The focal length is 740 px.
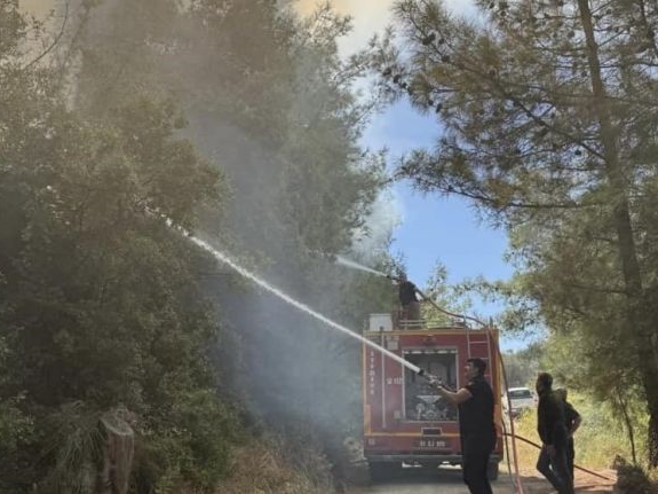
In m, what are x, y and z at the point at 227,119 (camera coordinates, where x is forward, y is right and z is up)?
(12.57, -1.74, 2.17)

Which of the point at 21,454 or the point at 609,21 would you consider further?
the point at 609,21

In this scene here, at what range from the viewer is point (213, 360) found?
11.0m

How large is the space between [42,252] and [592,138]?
6467mm

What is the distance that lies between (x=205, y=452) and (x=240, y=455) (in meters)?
1.43

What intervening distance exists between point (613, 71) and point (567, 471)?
472 cm

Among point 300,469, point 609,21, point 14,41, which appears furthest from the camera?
point 300,469

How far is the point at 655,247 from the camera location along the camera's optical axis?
7.69 m

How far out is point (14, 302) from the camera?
6.69 metres

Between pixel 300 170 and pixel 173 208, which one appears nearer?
pixel 173 208

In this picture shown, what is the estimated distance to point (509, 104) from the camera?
30.8 ft

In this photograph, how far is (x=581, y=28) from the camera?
31.1ft

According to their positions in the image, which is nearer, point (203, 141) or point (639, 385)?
point (639, 385)

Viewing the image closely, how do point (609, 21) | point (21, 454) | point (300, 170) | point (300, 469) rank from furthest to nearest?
point (300, 170)
point (300, 469)
point (609, 21)
point (21, 454)

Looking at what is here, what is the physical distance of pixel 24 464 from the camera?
241 inches

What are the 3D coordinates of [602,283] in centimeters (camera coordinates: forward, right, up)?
(932, 340, -46)

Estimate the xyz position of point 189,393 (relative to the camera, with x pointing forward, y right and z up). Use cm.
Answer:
(886, -169, -177)

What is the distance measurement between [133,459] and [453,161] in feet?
18.7

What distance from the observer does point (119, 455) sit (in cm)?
622

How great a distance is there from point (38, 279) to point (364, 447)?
24.5ft

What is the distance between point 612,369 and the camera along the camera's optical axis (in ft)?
29.5

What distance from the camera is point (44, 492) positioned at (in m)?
5.79

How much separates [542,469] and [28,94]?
21.8ft
